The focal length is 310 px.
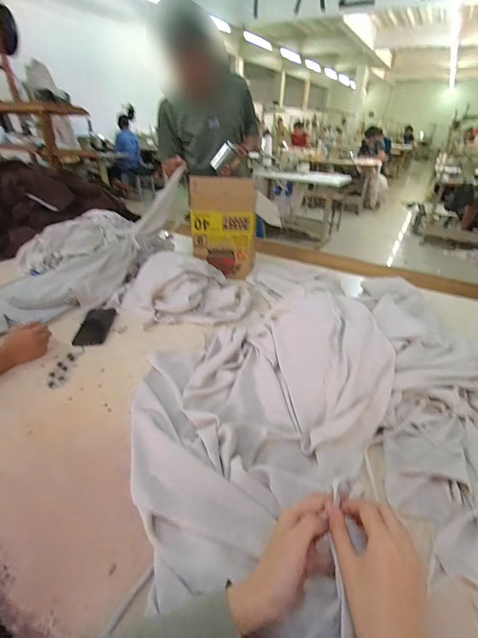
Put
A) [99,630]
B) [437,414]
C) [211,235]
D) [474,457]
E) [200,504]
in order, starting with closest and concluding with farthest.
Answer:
[99,630]
[200,504]
[474,457]
[437,414]
[211,235]

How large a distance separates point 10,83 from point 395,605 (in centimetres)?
294.7

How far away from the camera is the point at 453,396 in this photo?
1.778 ft

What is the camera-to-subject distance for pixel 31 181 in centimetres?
132.5

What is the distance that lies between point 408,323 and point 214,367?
16.85 inches

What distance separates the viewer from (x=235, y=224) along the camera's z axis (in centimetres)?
98.9

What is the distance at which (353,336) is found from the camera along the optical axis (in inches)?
23.02

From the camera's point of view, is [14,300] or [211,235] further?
[211,235]

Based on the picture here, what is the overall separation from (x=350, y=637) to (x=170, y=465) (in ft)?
1.001

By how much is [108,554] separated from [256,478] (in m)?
0.218

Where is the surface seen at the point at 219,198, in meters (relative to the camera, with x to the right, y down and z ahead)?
(-0.064, -0.392, 0.995)

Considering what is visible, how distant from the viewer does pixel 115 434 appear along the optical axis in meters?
0.551

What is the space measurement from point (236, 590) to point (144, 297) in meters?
0.729

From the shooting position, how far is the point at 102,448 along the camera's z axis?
0.532 meters

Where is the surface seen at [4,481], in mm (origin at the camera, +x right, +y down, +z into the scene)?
(-377, 260, 492)

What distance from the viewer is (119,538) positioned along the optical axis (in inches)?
16.58

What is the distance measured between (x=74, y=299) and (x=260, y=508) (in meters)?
0.771

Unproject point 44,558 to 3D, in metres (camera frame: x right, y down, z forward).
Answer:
(-0.254, 0.314, 0.401)

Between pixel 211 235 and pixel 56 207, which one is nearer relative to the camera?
pixel 211 235

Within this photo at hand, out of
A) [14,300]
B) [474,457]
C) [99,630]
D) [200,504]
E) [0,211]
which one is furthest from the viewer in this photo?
[0,211]

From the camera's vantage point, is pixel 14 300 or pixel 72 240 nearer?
pixel 14 300

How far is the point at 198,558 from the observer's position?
0.375 metres

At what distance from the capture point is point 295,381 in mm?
607
